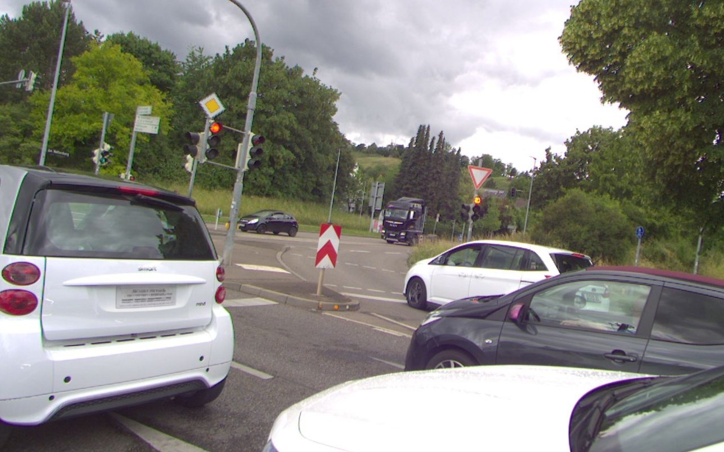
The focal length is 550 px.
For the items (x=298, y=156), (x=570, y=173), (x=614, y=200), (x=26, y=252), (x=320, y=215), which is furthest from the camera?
(x=298, y=156)

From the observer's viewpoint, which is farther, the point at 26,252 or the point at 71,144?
the point at 71,144

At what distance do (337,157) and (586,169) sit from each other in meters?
37.5

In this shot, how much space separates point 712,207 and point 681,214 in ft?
2.13

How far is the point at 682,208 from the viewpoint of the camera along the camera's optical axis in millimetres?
12050

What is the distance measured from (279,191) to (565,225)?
38.9 meters

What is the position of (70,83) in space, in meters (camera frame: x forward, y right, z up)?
(51.88, -25.69, 12.19)

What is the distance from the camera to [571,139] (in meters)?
46.3

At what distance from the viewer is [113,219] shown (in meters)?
3.91

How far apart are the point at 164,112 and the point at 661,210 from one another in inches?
1904

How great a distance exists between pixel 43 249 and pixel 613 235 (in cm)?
2693

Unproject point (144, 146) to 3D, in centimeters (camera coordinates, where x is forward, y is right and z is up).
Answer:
(5298, -1981, 704)

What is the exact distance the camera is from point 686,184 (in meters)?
12.7

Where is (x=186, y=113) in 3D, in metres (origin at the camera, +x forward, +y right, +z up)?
(63.20, -19.18, 12.01)

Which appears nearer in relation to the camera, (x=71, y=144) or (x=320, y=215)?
(x=71, y=144)

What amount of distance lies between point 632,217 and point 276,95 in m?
38.5

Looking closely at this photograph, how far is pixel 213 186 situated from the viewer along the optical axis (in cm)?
5588

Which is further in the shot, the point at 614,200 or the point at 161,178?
the point at 161,178

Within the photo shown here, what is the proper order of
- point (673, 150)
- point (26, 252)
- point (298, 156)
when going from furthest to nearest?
point (298, 156)
point (673, 150)
point (26, 252)

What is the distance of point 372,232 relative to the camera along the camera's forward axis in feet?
198

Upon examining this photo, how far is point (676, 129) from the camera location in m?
9.54

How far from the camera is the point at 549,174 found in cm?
4350

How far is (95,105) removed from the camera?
4849 centimetres
